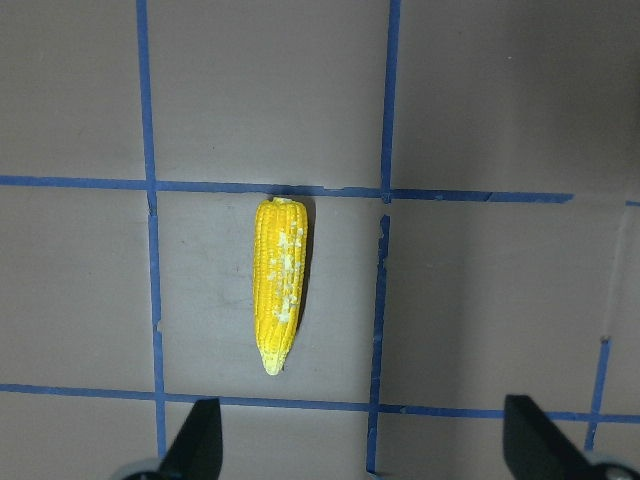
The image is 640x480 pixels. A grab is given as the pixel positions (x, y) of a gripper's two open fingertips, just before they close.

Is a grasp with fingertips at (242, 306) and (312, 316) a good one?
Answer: Yes

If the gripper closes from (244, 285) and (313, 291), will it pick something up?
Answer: Yes

